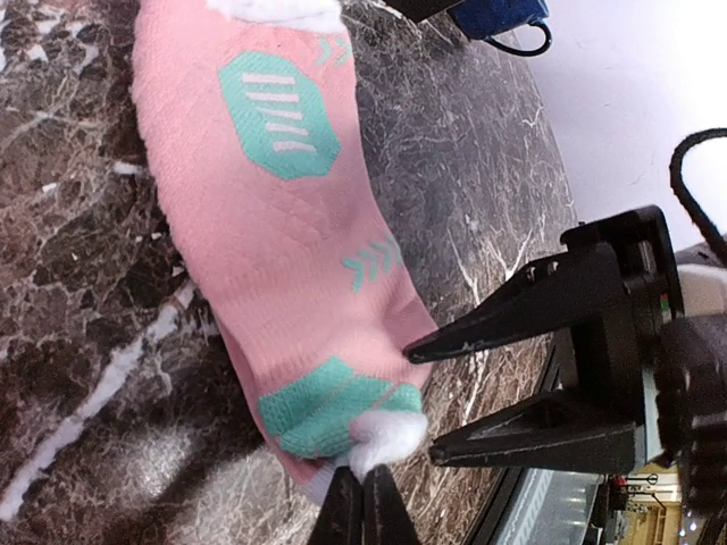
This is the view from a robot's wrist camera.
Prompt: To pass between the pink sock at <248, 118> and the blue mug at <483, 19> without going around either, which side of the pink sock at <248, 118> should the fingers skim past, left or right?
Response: Right.

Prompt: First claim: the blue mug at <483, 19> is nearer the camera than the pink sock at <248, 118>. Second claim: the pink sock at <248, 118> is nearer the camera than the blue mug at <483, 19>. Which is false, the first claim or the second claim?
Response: The first claim.

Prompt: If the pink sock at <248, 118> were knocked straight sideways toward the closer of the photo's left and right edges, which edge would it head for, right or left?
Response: Left.

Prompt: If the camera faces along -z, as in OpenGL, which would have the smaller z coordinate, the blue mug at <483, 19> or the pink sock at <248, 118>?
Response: The blue mug.

